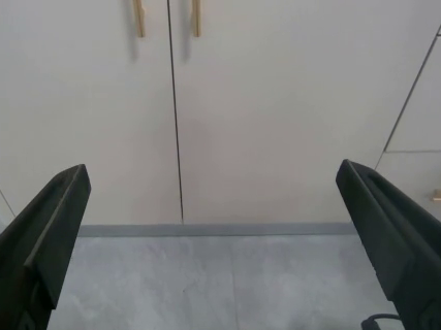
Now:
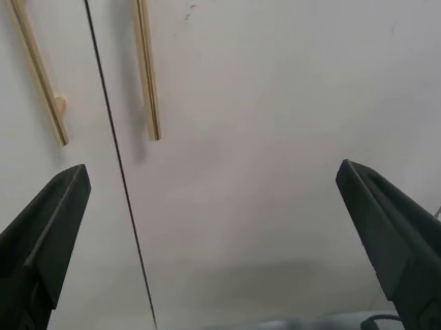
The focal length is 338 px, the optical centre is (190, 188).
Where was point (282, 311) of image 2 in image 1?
[279, 213]
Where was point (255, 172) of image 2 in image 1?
[257, 68]
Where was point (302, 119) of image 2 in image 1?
[285, 29]
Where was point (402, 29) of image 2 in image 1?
out of view
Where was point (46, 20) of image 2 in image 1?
out of view
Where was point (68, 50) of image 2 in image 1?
out of view
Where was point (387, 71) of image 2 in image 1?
out of view
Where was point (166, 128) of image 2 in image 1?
[203, 29]
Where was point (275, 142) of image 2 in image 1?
[269, 45]
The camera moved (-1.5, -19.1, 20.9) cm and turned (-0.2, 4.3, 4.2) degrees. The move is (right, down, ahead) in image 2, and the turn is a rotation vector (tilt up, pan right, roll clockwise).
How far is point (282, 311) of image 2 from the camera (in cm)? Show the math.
In image 1: (279, 213)
Lens distortion: small
With the camera's turn undone = (279, 213) rotated by (0.2, -4.3, -4.2) degrees = (254, 206)
Shift in y = 206 - 311 = -105 px
Pixels from centre = 206 - 188 = 18 px
Depth = (focal length × move down - pixels from centre × move ahead) / shift = (338 × (-19.1) - 18 × 20.9) / (-105) = (-6455.8 - 376.2) / (-105) = -6832 / (-105) = 65.1 cm
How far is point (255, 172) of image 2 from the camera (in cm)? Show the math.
In image 1: (257, 68)
Lens distortion: small
With the camera's turn undone = (257, 68) rotated by (0.2, -4.3, -4.2) degrees = (222, 64)
Shift in y = 64 - 172 = -108 px
Pixels from centre = 64 - 188 = -124 px
Depth = (focal length × move down - pixels from centre × move ahead) / shift = (338 × (-19.1) - (-124) × 20.9) / (-108) = (-6455.8 - (-2591.6)) / (-108) = -3864.2 / (-108) = 35.8 cm
